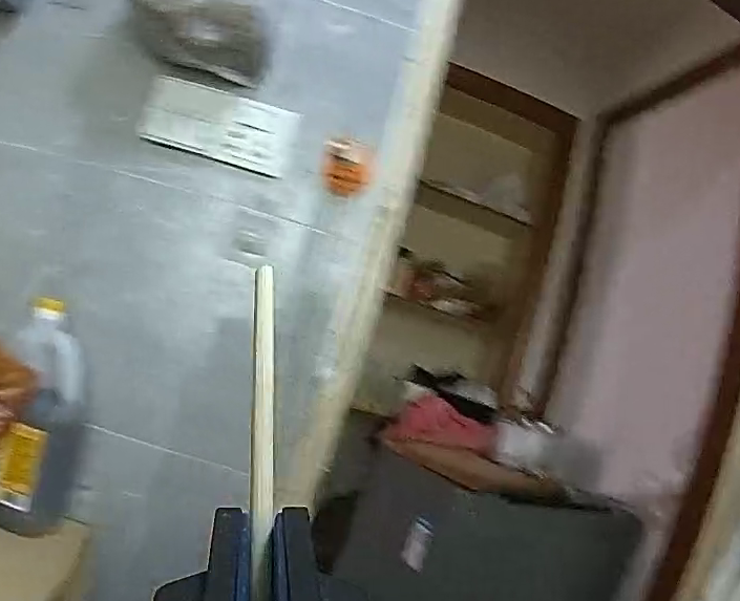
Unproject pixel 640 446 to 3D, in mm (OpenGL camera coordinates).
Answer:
(657, -326, -1415)

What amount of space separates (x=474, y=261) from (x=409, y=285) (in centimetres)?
26.5

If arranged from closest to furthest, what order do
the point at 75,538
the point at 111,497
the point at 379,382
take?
the point at 75,538 < the point at 111,497 < the point at 379,382

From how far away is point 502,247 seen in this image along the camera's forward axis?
7.290 ft

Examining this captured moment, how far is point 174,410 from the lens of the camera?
69.6cm

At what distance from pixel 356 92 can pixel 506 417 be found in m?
1.051

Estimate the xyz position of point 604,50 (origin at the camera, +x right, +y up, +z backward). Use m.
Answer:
(0.845, 0.873, -2.040)

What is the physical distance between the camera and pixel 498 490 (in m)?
1.181

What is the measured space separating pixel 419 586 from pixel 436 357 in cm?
106.3

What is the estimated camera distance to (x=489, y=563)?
3.799 ft

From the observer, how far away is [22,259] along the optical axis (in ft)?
2.168

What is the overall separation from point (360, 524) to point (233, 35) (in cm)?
117.3

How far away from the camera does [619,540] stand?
4.108 ft

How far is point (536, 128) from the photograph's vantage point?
7.075 feet

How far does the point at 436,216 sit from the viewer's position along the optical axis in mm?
2173

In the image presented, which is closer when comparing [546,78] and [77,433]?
[77,433]

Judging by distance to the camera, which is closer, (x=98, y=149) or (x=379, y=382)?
(x=98, y=149)

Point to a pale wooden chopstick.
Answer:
(262,389)
